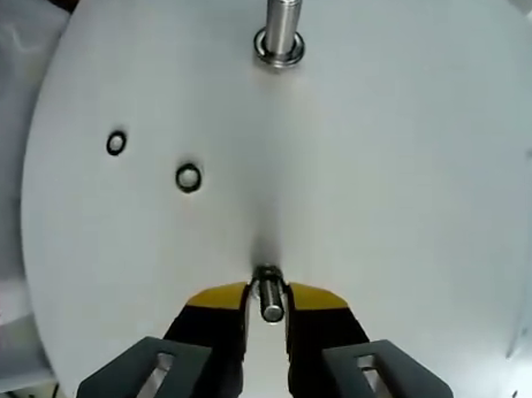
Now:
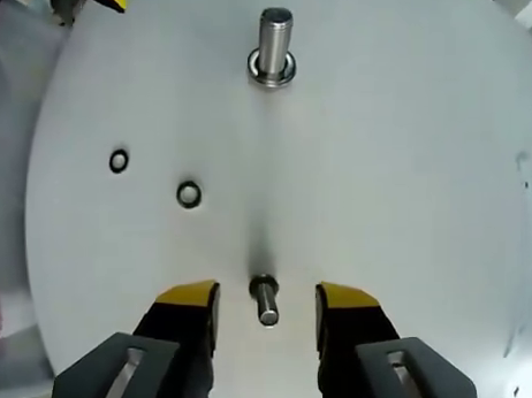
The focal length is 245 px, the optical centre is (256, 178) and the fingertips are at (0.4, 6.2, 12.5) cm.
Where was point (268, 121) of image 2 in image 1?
[274, 103]
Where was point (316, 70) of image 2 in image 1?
[324, 53]
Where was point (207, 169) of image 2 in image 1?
[208, 151]
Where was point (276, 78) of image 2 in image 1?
[284, 59]
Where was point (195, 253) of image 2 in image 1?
[194, 241]
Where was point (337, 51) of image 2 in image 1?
[346, 34]
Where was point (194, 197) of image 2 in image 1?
[193, 180]
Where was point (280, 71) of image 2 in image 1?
[288, 52]
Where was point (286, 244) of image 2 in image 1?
[291, 233]
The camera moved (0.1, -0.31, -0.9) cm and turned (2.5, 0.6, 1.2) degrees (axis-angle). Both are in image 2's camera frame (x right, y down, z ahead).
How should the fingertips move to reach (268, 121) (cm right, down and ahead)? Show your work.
Match in image 1: (274, 103)
Lens distortion: small
With the camera's turn undone = (274, 103) rotated by (-2.5, -0.6, -1.2) degrees = (270, 114)
Shift in y = 114 − 121 = -7 px, too small to triangulate
Depth by eye ≈ 17.3 cm
Right of the camera ≈ 0.9 cm
Down from the camera ≈ -4.2 cm
Offset = (right, down, depth) − fingertips = (0.9, -4.2, 17.3) − (0.4, 6.2, 12.5) = (0.5, -10.4, 4.8) cm
Between the fingers? no
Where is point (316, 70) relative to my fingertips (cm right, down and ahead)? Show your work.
Match in image 1: (324, 53)
Lens distortion: too large to triangulate
Depth by eye ≈ 18.2 cm
Right of the camera ≈ 4.9 cm
Down from the camera ≈ -8.9 cm
Offset = (right, down, depth) − fingertips = (4.9, -8.9, 18.2) − (0.4, 6.2, 12.5) = (4.5, -15.1, 5.7) cm
Between the fingers? no
